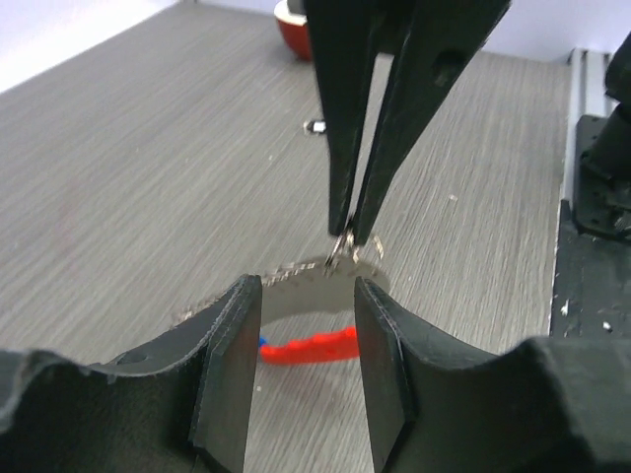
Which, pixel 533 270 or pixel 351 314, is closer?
pixel 351 314

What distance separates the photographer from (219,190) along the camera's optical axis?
386 millimetres

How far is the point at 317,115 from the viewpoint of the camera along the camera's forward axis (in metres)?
0.474

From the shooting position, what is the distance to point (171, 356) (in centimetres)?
7.5

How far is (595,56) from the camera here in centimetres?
57.1

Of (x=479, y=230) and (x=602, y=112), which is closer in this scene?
(x=479, y=230)

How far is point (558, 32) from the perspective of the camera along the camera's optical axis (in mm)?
578

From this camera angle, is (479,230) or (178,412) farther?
(479,230)

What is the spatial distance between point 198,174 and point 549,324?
344 millimetres

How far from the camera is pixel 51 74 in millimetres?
555

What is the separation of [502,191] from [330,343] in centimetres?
26.1

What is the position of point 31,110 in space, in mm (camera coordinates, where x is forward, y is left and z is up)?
(490, 366, 164)

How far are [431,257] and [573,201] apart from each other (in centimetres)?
16.3

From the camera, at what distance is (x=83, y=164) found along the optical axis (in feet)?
1.365

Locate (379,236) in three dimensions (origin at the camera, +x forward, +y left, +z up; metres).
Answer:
(0.345, -0.056, 0.002)

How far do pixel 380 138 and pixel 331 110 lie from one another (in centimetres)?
1.8

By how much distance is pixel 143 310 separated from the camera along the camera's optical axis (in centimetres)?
29.6
